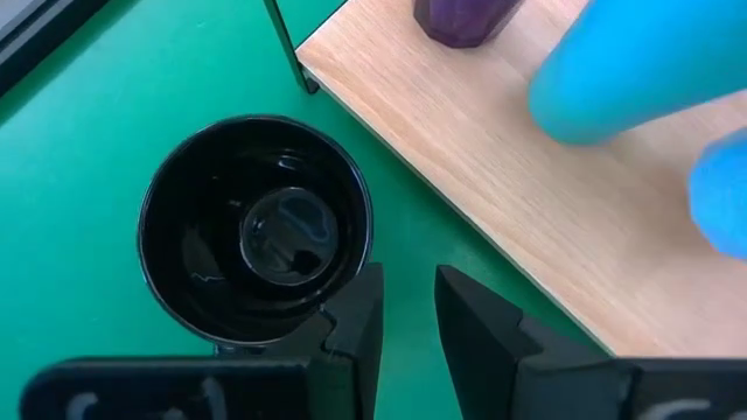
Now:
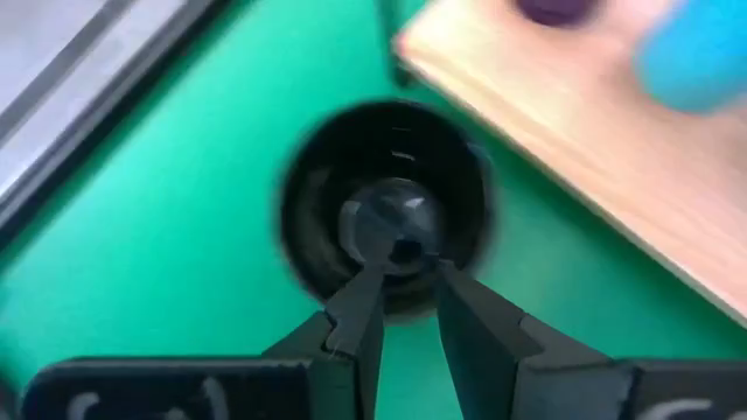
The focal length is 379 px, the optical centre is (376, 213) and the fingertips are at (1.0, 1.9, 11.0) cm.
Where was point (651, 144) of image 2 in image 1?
[537, 174]
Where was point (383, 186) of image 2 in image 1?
[282, 194]
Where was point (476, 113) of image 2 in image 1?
[377, 132]
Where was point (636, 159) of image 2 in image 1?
[522, 188]
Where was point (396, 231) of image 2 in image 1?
[296, 242]
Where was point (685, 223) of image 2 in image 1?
[558, 251]
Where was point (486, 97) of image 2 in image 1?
[388, 117]
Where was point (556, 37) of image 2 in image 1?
[456, 61]
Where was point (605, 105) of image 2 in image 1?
[498, 133]
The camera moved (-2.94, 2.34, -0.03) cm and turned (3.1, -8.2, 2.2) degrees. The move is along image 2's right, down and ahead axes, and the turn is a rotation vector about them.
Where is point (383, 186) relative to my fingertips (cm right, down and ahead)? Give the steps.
Same point in image 1: (282, 194)
Lens distortion: small
With the camera's turn undone = (282, 194) rotated by (-3.1, 8.2, -2.2) degrees = (338, 217)
Disparity in x = 338 - 383 = -45 px
Pixels from centre = 338 - 376 = -38 px
Depth = (focal length × move right - pixels from centre × move ahead) / disparity = (379 × (-2.94) - (-38) × (-0.03)) / (-45) = (-1114.26 - 1.14) / (-45) = -1115.4 / (-45) = 24.8 cm
Right of the camera = (x - centre x) × depth / focal length = (383 - 376) × 24.8 / 379 = 0.5 cm
Down from the camera = (y - centre y) × depth / focal length = (186 - 213) × 24.8 / 379 = -1.8 cm
Offset = (right, down, depth) - fingertips = (0.5, -1.8, 24.8) - (1.0, 1.9, 11.0) = (-0.5, -3.7, 13.8) cm
Between the fingers? no
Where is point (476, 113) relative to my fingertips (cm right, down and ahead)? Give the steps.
Same point in image 1: (377, 132)
Lens distortion: small
With the camera's turn undone = (377, 132) rotated by (-3.1, 8.2, -2.2) degrees = (429, 152)
Disparity in x = 429 - 476 = -47 px
Pixels from centre = 429 - 376 = 53 px
Depth = (focal length × move right - pixels from centre × move ahead) / disparity = (379 × (-2.94) - 53 × (-0.03)) / (-47) = (-1114.26 - (-1.59)) / (-47) = -1112.67 / (-47) = 23.7 cm
Right of the camera = (x - centre x) × depth / focal length = (476 - 376) × 23.7 / 379 = 6.3 cm
Down from the camera = (y - centre y) × depth / focal length = (113 - 213) × 23.7 / 379 = -6.3 cm
Offset = (right, down, depth) - fingertips = (6.3, -6.3, 23.7) - (1.0, 1.9, 11.0) = (5.3, -8.2, 12.7) cm
Between the fingers? no
